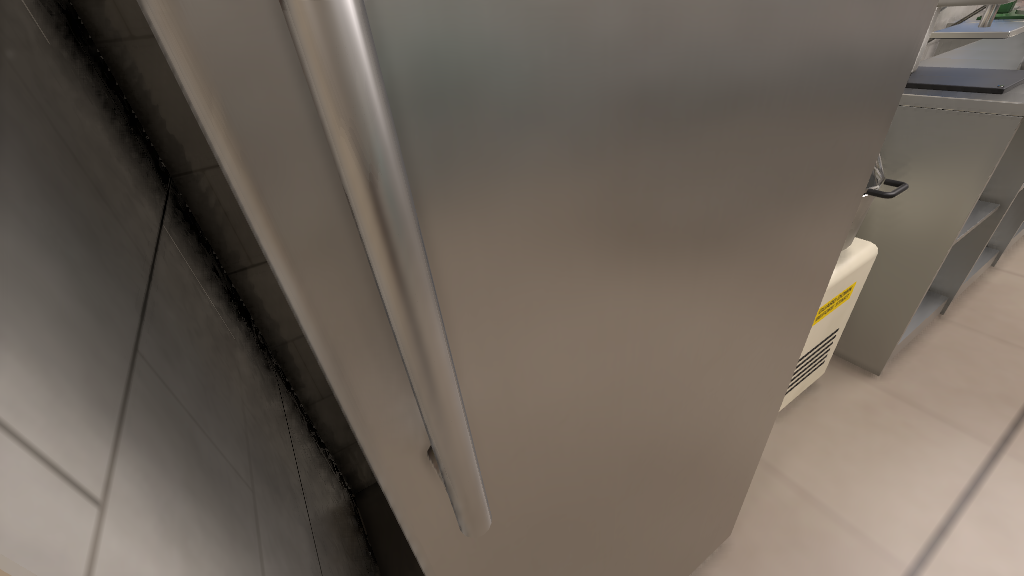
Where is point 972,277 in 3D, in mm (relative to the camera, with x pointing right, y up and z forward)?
(1898, 43, 1727)

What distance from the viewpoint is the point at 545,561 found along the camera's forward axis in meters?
0.489

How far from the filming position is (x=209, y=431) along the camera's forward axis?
0.387 meters

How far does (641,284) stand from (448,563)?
11.81 inches

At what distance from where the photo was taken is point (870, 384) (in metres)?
1.419

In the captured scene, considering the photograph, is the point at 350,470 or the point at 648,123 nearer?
the point at 648,123

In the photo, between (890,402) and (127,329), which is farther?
(890,402)

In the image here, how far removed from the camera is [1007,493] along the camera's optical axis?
1095 mm

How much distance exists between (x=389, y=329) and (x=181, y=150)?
0.731 meters

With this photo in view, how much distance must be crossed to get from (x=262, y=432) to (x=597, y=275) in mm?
517

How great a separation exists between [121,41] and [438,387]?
0.805 meters

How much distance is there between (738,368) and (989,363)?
5.275ft

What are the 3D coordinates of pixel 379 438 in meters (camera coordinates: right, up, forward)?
(-0.084, -0.095, 0.265)

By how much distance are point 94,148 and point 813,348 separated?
4.990ft

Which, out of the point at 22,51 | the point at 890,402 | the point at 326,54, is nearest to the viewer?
the point at 326,54

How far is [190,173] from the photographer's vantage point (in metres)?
0.730

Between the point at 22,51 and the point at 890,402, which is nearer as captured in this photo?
the point at 22,51

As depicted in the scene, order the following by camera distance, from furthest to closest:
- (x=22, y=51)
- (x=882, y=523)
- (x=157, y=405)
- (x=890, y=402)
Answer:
1. (x=890, y=402)
2. (x=882, y=523)
3. (x=22, y=51)
4. (x=157, y=405)

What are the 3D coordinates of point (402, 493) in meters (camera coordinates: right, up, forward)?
(-0.078, -0.147, 0.300)

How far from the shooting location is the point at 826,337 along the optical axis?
1218mm

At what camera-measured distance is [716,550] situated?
1055mm

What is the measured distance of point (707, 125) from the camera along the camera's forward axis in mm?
308

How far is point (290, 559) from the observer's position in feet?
1.479
